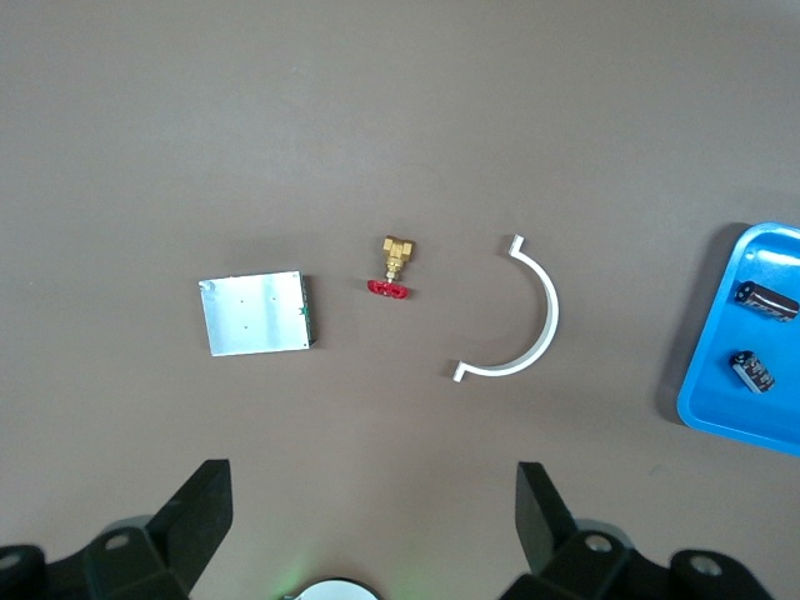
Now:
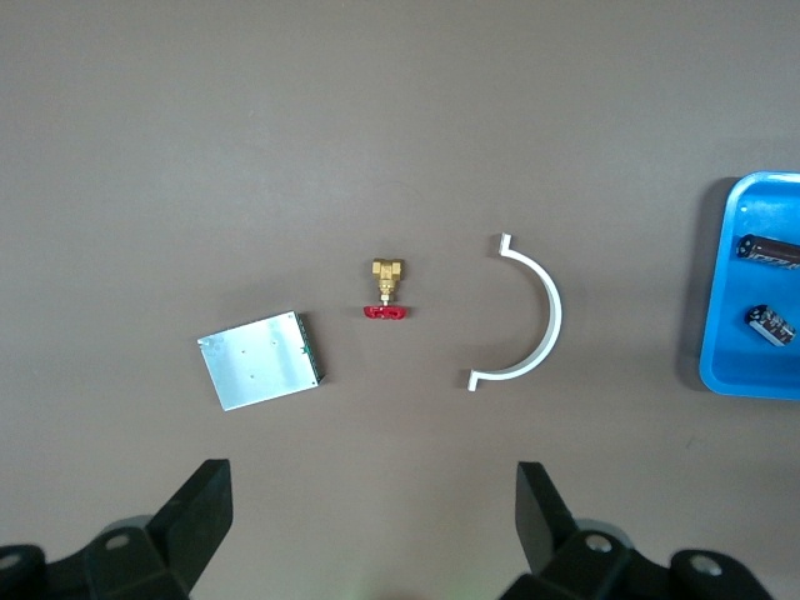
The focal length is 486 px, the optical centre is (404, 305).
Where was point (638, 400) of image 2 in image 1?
[613, 420]
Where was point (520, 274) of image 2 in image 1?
[525, 277]
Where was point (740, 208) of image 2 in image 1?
[746, 254]
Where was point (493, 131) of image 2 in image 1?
[525, 134]
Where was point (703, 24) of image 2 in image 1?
[747, 70]
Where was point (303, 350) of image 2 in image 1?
[300, 311]
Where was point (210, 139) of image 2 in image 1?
[249, 87]
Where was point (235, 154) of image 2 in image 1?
[271, 107]
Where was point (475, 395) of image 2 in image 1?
[459, 386]
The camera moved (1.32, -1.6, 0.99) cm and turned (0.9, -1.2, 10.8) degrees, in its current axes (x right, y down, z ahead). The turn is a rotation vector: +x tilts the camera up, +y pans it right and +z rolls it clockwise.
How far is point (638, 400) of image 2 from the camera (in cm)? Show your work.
Same point in image 1: (613, 420)
Lens distortion: small
Without the rotation = (613, 420) rotated by (-0.9, 1.2, -10.8) degrees = (645, 386)
Parallax in y = 386 - 400 = -14 px
Pixels from centre = 386 - 305 = 81 px
Depth = (focal length · move down - pixels from centre · move ahead) / parallax = (486 · (-1.6) - 81 · 0.99) / (-14) = (-777.6 - 80.19) / (-14) = -857.79 / (-14) = 61.3 cm
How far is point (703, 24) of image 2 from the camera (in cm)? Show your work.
Same point in image 1: (747, 70)
Lens distortion: small
Without the rotation = (747, 70) rotated by (-0.9, 1.2, -10.8) degrees = (709, 15)
Parallax in y = 15 - 24 = -9 px, too small to triangulate
Depth ≈ 54.6 cm
